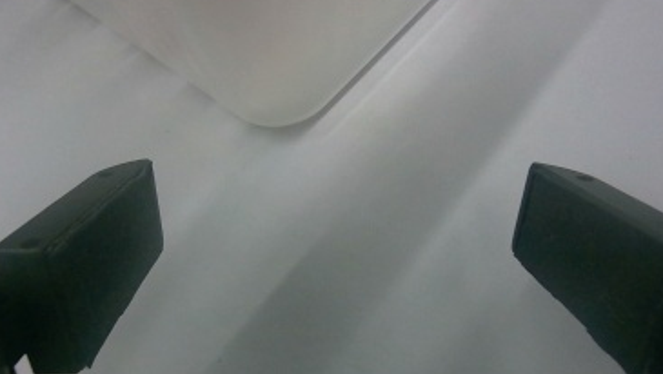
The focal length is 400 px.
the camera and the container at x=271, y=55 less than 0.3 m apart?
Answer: yes
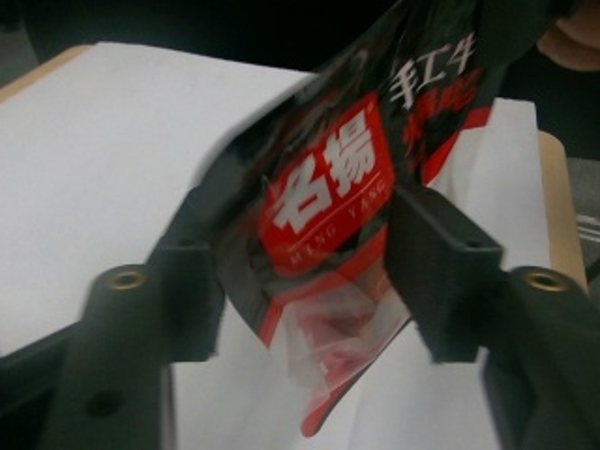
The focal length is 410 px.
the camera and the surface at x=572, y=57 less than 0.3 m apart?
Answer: yes
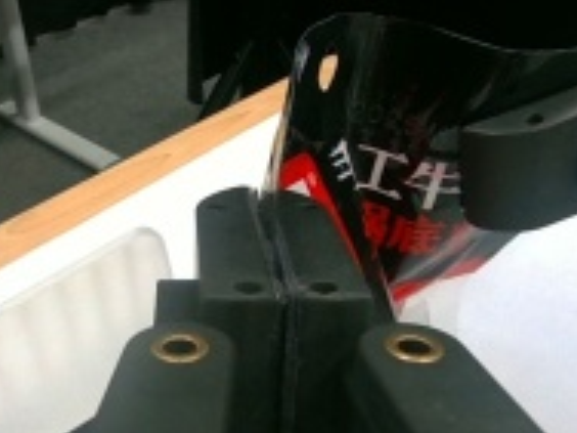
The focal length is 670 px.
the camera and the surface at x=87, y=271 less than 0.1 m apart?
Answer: no
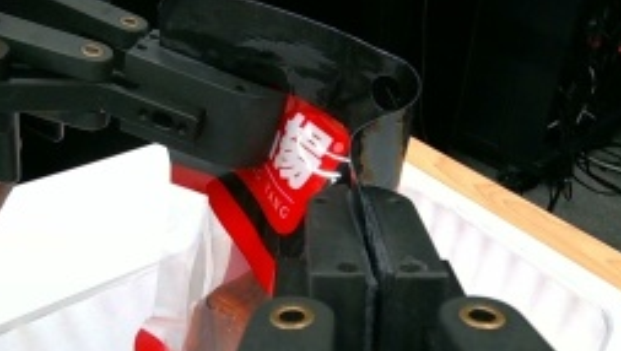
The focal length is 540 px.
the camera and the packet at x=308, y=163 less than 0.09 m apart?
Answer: no
